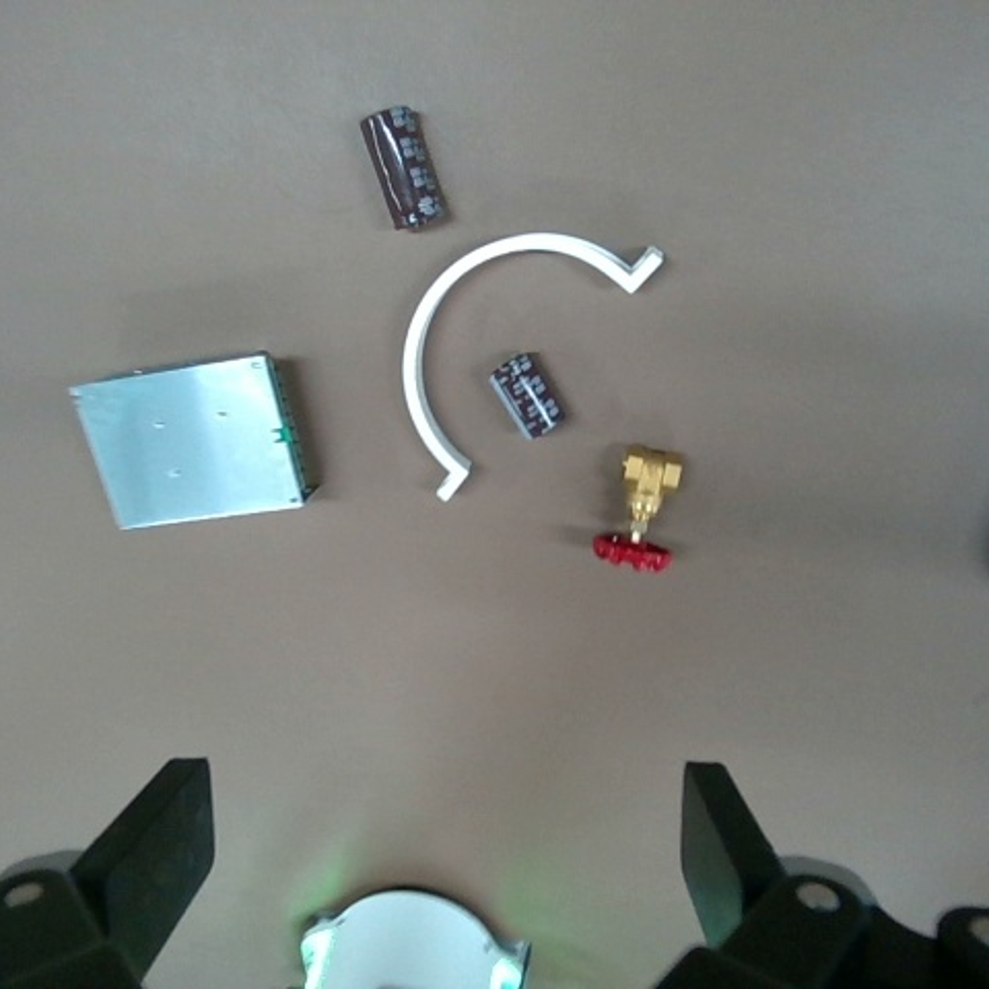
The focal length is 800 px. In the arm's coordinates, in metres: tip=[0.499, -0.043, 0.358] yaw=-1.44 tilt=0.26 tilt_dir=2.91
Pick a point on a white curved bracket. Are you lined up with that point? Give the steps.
White curved bracket: at (629, 277)
Spot straight below the gripper: (531, 422)
Gap right in the image ≈ 0.057 m
Gap up in the image ≈ 0.085 m
Image right, in the arm's axes = (cos(yaw), sin(yaw)) = (cos(-1.44), sin(-1.44)) = (0.130, -0.991)
Image up, in the arm's axes = (-sin(yaw), cos(yaw)) = (0.991, 0.130)
Move = gap right · image right + gap up · image up = 0.057 · (0.130, -0.991) + 0.085 · (0.991, 0.130) = (0.092, -0.045) m
New position = tip + move = (0.499, -0.043) + (0.092, -0.045) = (0.591, -0.088) m
Distance to move = √(0.092² + (-0.045)²) = 0.102 m
Lined up (within 0.02 m)? 0.102 ≥ 0.02, so no
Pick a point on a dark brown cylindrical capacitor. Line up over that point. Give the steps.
Dark brown cylindrical capacitor: at (392, 132)
Spot straight below the gripper: (531, 422)
Gap right in the image ≈ -0.075 m
Gap up in the image ≈ 0.164 m
Image right, in the arm's axes = (cos(yaw), sin(yaw)) = (cos(-1.44), sin(-1.44)) = (0.130, -0.991)
Image up, in the arm's axes = (-sin(yaw), cos(yaw)) = (0.991, 0.130)
Move = gap right · image right + gap up · image up = -0.075 · (0.130, -0.991) + 0.164 · (0.991, 0.130) = (0.153, 0.096) m
New position = tip + move = (0.499, -0.043) + (0.153, 0.096) = (0.652, 0.053) m
Distance to move = √(0.153² + 0.096²) = 0.181 m
Lined up to begin with (within 0.02 m)? 0.181 ≥ 0.02, so no
